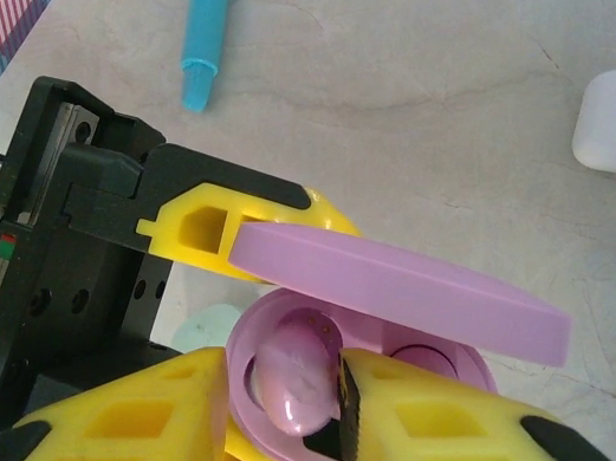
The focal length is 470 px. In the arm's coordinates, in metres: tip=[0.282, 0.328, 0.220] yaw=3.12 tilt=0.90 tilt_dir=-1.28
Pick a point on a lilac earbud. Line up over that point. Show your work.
Lilac earbud: at (299, 377)
Going straight down, the gripper lands at: (282, 371)
Offset right in the image ≈ 0.004 m
Offset up in the image ≈ -0.002 m
Image right, in the arm's axes = (cos(yaw), sin(yaw)) = (cos(3.12), sin(3.12)) = (-1.000, 0.022)
Image up, in the arm's axes = (-sin(yaw), cos(yaw)) = (-0.022, -1.000)
Move = offset right × image right + offset up × image up = 0.004 × (-1.000, 0.022) + (-0.002) × (-0.022, -1.000) = (-0.004, 0.002) m
Target = tip + move = (0.282, 0.328) + (-0.004, 0.002) = (0.278, 0.330) m
Length of the move = √((-0.004)² + 0.002²) = 0.004 m
Already lined up (within 0.02 m)? 0.004 < 0.02, so yes
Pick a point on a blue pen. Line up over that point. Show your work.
Blue pen: at (212, 6)
Going straight down, the gripper lands at: (282, 371)
Offset right in the image ≈ -0.126 m
Offset up in the image ≈ 0.294 m
Image right, in the arm's axes = (cos(yaw), sin(yaw)) = (cos(3.12), sin(3.12)) = (-1.000, 0.022)
Image up, in the arm's axes = (-sin(yaw), cos(yaw)) = (-0.022, -1.000)
Move = offset right × image right + offset up × image up = -0.126 × (-1.000, 0.022) + 0.294 × (-0.022, -1.000) = (0.120, -0.297) m
Target = tip + move = (0.282, 0.328) + (0.120, -0.297) = (0.402, 0.031) m
Length of the move = √(0.120² + (-0.297)²) = 0.320 m
Already lined up (within 0.02 m)? 0.320 ≥ 0.02, so no
